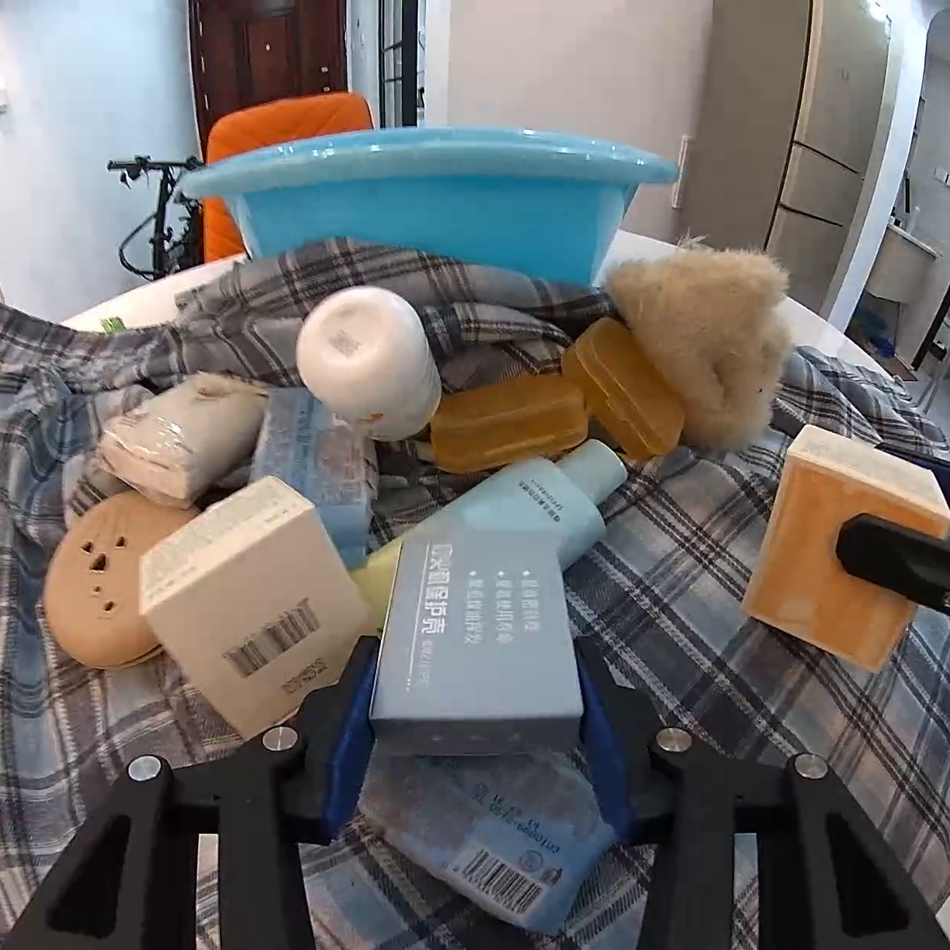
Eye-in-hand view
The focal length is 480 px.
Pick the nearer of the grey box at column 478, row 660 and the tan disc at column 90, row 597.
the grey box
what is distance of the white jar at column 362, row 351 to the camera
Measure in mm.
124 mm
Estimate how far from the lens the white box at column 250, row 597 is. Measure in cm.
10.5 cm
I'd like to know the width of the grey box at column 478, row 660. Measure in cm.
4.5 cm
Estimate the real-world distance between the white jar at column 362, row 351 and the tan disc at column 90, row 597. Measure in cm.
13.6 cm
